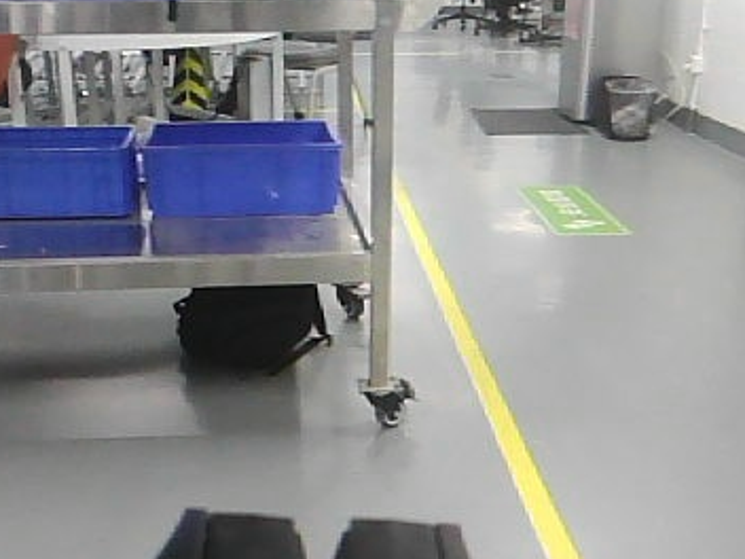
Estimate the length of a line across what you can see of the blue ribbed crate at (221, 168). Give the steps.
Physical size ≈ 43.1 cm
Endpoints: (144, 168), (339, 168)
Size in the image = 339 - 144 = 195 px
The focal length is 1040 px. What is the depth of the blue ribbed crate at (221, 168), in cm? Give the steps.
Depth = focal length × physical size / size in the image = 1040 × 43.1 / 195 = 229.9 cm
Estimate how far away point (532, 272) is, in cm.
311.4
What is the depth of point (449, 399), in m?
2.296
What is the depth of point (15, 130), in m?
2.434
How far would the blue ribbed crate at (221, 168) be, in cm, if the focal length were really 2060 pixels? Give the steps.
Depth = focal length × physical size / size in the image = 2060 × 43.1 / 195 = 455.3 cm
